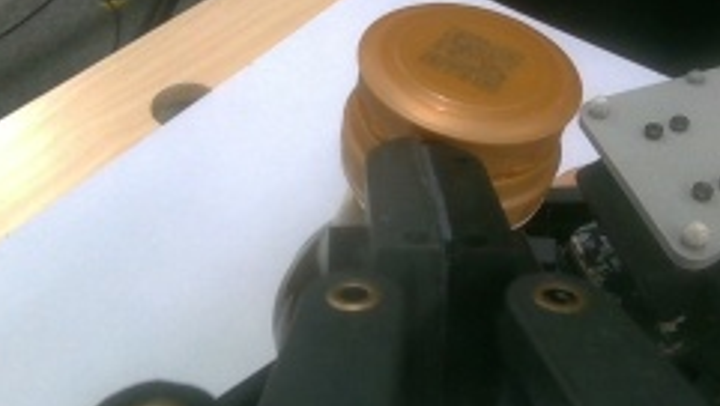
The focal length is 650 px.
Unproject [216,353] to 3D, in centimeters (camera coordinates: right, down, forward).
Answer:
(-7.2, 7.5, 32.9)

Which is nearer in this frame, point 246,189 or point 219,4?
point 246,189

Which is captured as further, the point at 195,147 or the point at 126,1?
the point at 126,1

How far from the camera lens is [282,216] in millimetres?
388

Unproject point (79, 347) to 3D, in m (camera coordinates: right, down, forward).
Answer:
(-0.139, 0.071, 0.323)

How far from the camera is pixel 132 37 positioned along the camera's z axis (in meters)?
1.511

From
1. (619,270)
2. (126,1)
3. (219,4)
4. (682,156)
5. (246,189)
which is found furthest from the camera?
(126,1)

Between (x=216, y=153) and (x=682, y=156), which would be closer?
(x=682, y=156)

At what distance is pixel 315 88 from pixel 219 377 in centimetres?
22.2

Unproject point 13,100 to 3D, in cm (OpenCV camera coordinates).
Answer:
(-73.3, -21.8, 134.0)

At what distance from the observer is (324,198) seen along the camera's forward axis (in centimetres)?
40.0

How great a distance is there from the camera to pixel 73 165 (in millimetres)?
421

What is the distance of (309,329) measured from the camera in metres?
0.067

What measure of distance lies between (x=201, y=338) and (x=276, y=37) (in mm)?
283

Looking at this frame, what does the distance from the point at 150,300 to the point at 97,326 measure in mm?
29

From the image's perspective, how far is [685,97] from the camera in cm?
16.9

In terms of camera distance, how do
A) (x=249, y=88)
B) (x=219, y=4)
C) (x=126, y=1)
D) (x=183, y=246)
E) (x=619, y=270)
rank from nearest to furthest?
(x=619, y=270), (x=183, y=246), (x=249, y=88), (x=219, y=4), (x=126, y=1)

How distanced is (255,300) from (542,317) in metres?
0.293

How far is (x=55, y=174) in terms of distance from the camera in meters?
0.414

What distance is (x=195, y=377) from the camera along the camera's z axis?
0.321m

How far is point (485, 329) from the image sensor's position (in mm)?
83

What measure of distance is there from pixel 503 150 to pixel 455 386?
3.7 cm

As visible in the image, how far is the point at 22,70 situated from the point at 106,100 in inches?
43.84
